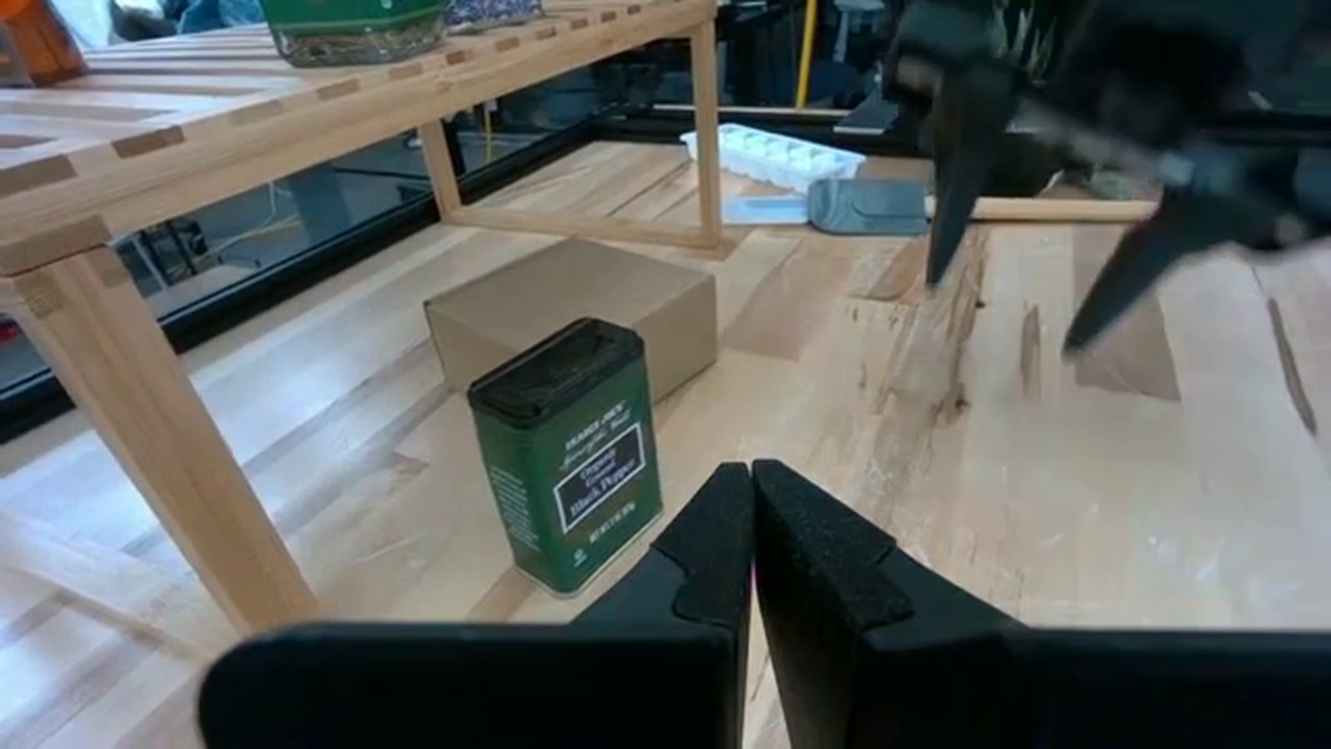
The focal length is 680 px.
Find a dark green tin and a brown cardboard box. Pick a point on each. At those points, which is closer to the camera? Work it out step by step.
Dark green tin: at (562, 404), depth ≈ 22.0 cm
Brown cardboard box: at (585, 279), depth ≈ 35.9 cm
Comparison: 22.0 < 35.9
Answer: dark green tin
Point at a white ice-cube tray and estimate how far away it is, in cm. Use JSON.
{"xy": [778, 159], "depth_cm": 63.5}
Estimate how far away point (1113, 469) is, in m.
0.286
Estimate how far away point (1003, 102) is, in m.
0.254
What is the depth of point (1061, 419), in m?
0.316
